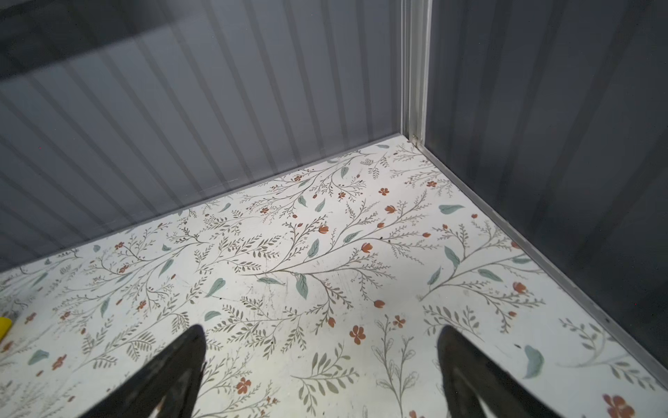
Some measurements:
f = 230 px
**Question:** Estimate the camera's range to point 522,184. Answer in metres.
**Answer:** about 0.302 metres

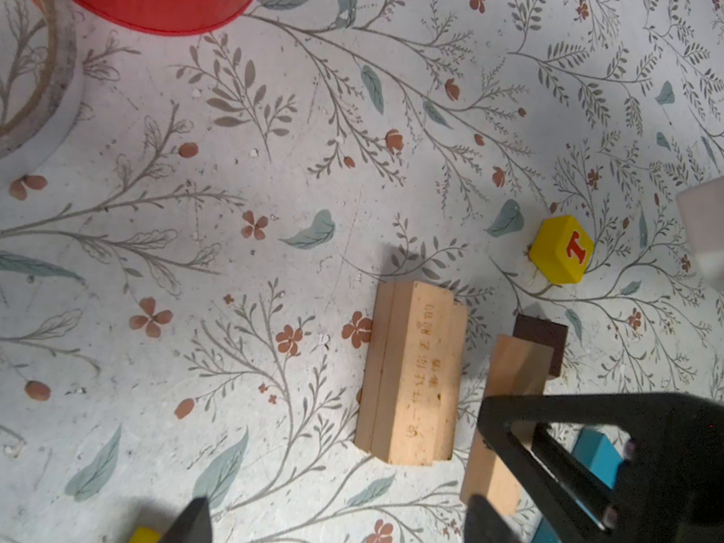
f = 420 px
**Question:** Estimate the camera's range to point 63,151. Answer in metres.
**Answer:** about 0.146 metres

